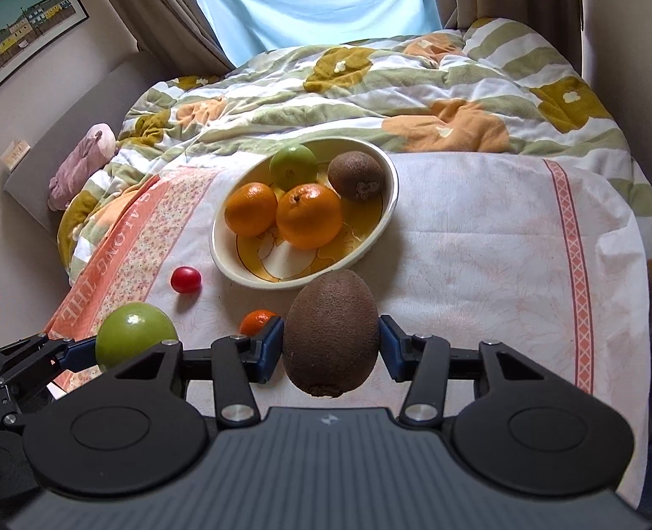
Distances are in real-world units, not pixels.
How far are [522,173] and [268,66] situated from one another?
119.8 cm

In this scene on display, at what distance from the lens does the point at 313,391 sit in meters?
0.124

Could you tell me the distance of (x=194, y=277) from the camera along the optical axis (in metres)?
0.319

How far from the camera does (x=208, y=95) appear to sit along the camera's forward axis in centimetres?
114.6

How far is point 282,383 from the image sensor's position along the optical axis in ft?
0.786

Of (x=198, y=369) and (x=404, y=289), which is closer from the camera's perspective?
(x=198, y=369)

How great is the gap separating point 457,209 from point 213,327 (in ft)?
0.867

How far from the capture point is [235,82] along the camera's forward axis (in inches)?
46.87

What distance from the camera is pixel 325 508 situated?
36 mm

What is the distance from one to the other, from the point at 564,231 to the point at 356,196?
0.667 ft

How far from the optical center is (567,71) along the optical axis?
538mm

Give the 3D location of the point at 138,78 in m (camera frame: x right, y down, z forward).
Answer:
(-1.011, -0.983, 1.224)

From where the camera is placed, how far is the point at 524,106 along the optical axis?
53.1 cm

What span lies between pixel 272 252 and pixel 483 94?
643 mm

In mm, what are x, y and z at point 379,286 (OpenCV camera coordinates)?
(45, 18, 261)

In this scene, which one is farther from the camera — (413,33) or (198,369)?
(413,33)
